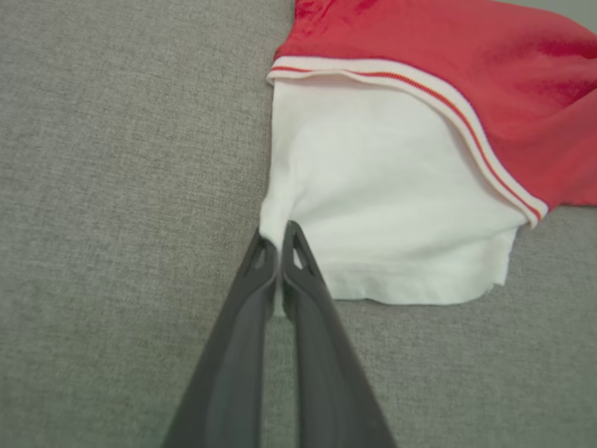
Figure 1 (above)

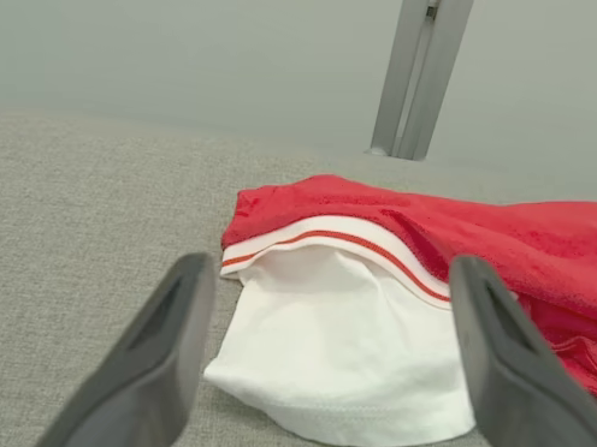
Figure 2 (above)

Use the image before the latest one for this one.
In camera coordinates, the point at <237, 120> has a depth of 13 cm.
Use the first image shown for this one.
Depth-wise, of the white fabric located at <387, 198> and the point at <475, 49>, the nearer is the white fabric located at <387, 198>.
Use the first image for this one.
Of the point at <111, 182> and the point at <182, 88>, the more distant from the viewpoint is the point at <182, 88>.
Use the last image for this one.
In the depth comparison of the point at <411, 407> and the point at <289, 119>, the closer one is the point at <411, 407>.
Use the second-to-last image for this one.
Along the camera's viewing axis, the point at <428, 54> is 17 cm out.
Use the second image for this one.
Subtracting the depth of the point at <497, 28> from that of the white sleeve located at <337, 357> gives -48 cm.
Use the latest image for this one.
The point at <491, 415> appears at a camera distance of 8 cm.
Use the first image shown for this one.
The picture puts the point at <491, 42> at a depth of 19 cm.
